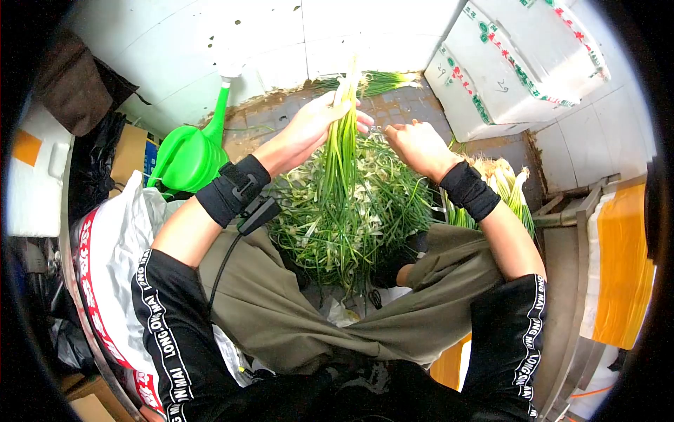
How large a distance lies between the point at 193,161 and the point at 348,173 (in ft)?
1.607

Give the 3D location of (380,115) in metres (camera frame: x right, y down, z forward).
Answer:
(0.199, -0.410, 0.849)

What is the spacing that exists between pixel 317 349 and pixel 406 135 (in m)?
0.400

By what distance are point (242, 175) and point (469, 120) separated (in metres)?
0.862

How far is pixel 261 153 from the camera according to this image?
0.257 m

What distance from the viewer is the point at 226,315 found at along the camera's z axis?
25.9cm

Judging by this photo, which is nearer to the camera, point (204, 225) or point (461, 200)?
point (204, 225)

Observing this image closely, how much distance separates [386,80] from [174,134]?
0.867 metres

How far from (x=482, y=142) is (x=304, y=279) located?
1066 mm

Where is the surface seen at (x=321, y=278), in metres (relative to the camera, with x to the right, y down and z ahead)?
(-0.047, 0.246, 0.751)

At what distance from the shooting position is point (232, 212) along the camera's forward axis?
249mm

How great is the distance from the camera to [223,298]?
0.257m

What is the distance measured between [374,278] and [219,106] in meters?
0.827

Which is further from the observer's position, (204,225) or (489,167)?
(489,167)

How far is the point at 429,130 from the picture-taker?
0.313m

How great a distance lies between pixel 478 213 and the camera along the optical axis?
0.867 ft

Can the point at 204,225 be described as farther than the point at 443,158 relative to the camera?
No

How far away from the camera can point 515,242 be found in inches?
8.46

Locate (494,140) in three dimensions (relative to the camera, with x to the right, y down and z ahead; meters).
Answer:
(0.858, -0.375, 0.874)

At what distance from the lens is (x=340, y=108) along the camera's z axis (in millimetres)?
282

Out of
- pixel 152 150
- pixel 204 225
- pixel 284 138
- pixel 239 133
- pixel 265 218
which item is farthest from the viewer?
pixel 239 133

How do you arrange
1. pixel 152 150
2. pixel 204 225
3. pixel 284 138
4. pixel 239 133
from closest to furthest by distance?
pixel 204 225, pixel 284 138, pixel 152 150, pixel 239 133

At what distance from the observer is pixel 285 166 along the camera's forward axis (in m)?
0.287
